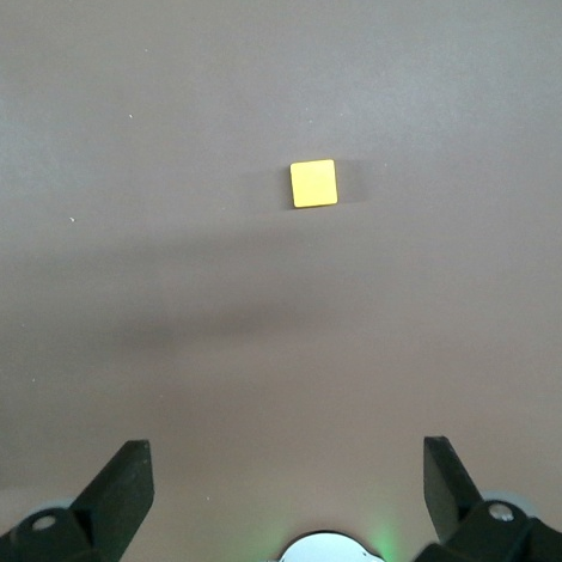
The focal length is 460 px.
(1) In the direction the gripper is pointing, how far off is the block @ column 313, row 178? Answer in cm. Tell me briefly.
Solution: 38.3 cm along the approach axis.
(2) lateral/vertical alignment correction for the block @ column 313, row 178
Answer in cm. Tell me briefly.
Solution: Correction is 0.9 cm to the right and 12.8 cm up.
